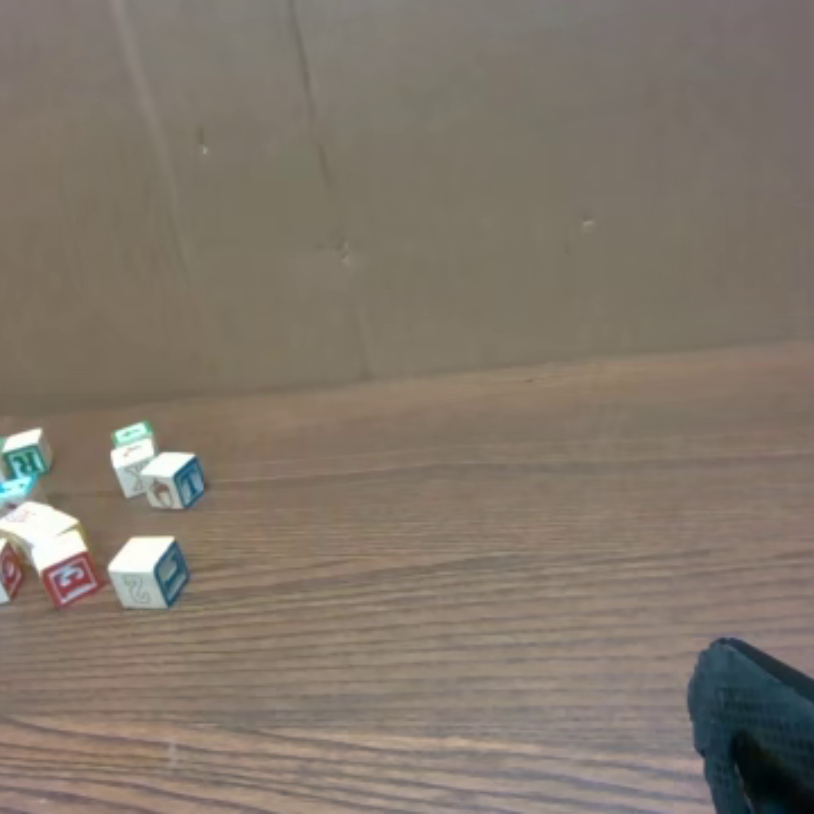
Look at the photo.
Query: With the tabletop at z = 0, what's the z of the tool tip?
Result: The drop is 0.187 m.
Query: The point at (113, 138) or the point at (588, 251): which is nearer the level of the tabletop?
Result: The point at (588, 251) is lower.
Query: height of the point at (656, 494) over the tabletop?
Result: It's 0.000 m up.
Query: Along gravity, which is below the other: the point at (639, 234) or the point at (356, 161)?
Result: It's the point at (639, 234).
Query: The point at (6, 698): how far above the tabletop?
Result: Its height is 0.000 m.
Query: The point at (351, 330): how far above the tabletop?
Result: Its height is 0.047 m.
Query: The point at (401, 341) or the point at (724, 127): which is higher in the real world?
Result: It's the point at (724, 127).
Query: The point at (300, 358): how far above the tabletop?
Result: Its height is 0.026 m.
